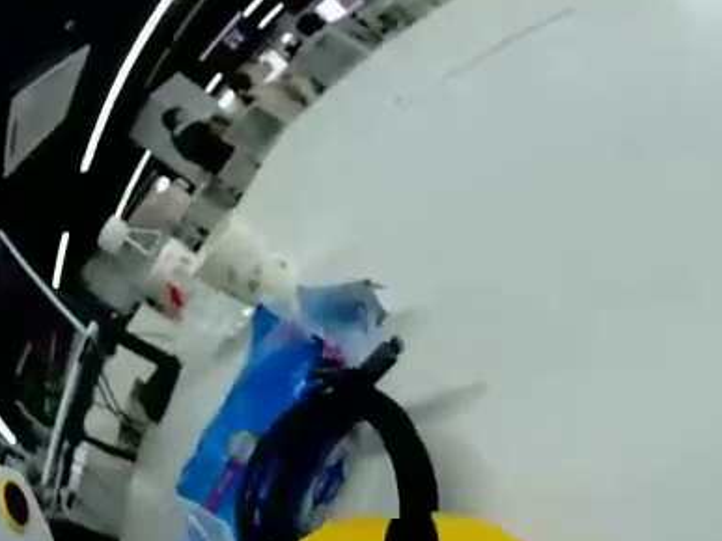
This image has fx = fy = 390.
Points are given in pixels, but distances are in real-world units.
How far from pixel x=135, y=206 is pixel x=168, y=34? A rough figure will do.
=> roughly 2.2m
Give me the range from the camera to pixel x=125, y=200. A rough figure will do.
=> 4.5m or so.
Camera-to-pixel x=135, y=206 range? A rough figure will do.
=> Pixel x=135, y=206 sits about 4.6m away.
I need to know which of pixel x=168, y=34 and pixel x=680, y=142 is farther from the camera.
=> That's pixel x=168, y=34.
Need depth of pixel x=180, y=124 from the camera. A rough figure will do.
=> About 3.1m from the camera.
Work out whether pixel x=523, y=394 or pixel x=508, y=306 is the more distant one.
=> The farther one is pixel x=508, y=306.
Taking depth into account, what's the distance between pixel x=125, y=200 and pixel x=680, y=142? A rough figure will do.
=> Around 5.5m.
